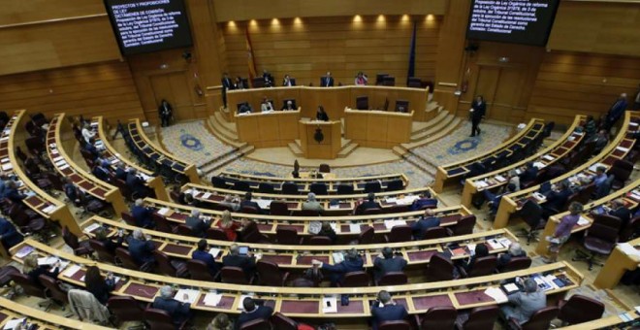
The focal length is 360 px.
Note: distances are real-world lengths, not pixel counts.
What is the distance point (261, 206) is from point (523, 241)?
647 cm

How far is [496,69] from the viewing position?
1496 centimetres

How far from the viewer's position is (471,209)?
404 inches

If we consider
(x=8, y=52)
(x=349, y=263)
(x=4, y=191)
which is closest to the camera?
(x=349, y=263)

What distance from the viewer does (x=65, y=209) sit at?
9023 mm

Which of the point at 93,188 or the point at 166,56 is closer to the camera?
the point at 93,188

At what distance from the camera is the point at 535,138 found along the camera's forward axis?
39.5 ft

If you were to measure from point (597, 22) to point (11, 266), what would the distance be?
57.5ft

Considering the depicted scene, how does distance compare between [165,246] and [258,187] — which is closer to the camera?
[165,246]

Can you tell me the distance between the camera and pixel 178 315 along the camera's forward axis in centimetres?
598

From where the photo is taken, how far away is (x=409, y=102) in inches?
585

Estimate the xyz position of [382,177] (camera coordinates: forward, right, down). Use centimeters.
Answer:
(1082, 187, 36)

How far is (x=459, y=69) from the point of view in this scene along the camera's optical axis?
1538 cm

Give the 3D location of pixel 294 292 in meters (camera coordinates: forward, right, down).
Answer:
(6.12, -0.43, 2.15)

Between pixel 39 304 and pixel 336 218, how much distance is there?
632cm

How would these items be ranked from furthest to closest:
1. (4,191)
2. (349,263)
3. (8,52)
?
(8,52) → (4,191) → (349,263)

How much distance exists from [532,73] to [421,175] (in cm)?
643

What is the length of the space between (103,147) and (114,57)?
4.19 metres

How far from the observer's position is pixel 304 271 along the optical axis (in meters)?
7.20

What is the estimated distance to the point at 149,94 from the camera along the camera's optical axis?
16781 millimetres

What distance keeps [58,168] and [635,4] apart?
18700 mm

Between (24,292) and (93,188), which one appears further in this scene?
(93,188)

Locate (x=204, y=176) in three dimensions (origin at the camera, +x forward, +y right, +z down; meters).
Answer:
(13.32, -4.26, 0.41)
